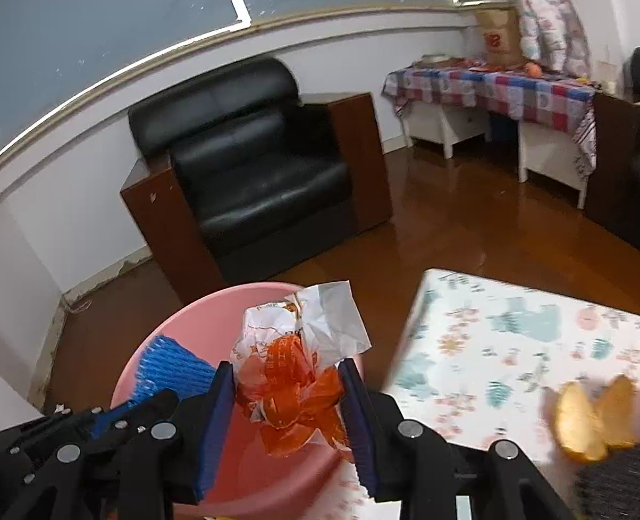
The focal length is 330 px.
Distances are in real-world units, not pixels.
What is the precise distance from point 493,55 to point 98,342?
242.0cm

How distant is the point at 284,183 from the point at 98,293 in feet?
4.145

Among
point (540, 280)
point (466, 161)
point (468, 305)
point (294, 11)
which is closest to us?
point (468, 305)

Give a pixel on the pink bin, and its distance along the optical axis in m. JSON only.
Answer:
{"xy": [194, 319], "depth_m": 0.317}

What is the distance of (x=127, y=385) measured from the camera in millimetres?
250

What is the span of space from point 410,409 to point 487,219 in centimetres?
121.1

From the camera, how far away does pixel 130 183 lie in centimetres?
87.3

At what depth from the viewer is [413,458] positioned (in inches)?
2.49

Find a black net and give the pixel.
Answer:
[625, 484]

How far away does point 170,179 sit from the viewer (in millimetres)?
877

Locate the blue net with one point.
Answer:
[173,362]

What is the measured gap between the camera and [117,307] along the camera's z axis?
4.426 ft

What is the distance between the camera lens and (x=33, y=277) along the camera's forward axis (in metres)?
1.231

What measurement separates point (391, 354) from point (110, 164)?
60.28 inches

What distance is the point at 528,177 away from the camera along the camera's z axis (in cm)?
139.9

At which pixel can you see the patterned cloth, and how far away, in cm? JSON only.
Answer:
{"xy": [493, 351], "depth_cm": 23.2}

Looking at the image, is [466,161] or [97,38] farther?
[466,161]

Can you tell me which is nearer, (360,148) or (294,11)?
(360,148)

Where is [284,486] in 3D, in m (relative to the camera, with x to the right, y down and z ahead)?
(-0.018, 0.129, 0.154)

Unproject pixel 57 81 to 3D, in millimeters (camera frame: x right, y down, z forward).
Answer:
(-1225, -917, 1016)

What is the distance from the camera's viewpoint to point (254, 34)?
1343 millimetres
